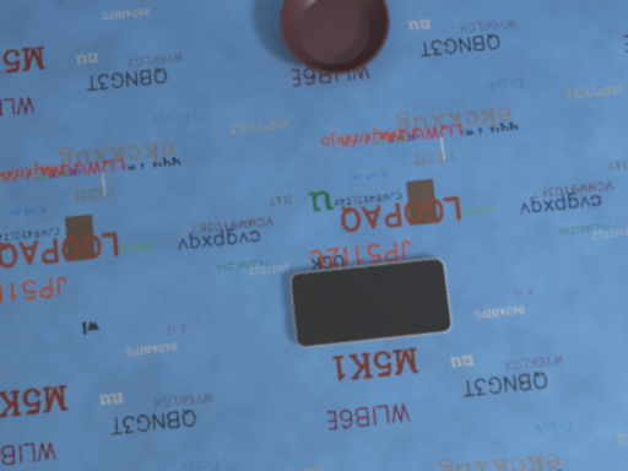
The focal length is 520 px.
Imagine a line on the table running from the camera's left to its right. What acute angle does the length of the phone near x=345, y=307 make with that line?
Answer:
6°.
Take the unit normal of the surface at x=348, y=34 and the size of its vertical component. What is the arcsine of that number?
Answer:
90°.
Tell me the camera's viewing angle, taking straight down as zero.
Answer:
5°.
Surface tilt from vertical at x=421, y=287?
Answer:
90°.
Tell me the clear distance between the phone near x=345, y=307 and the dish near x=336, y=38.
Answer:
19.7 cm.
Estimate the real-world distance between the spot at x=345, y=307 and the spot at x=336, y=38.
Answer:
28.6 cm.
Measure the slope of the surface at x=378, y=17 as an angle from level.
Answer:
51°.
